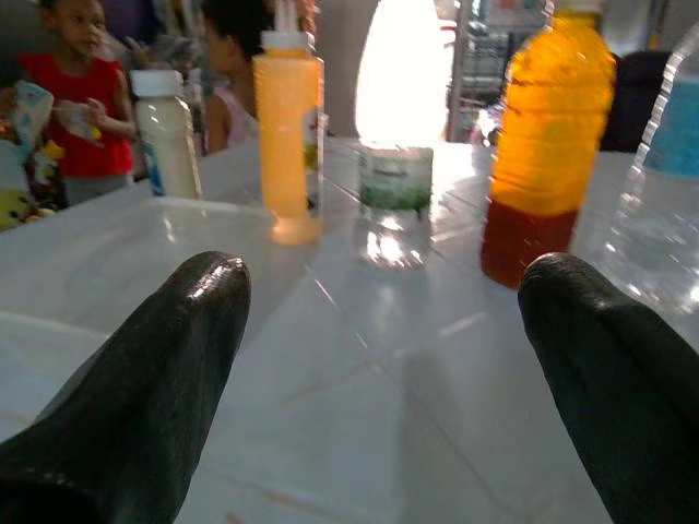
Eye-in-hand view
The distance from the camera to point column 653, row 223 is 11.6 in.
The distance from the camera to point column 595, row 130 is 10.5 in.
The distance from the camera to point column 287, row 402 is 8.2 in.
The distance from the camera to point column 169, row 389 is 2.5 in.
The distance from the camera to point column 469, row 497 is 6.5 in.
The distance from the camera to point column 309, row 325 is 10.5 in.
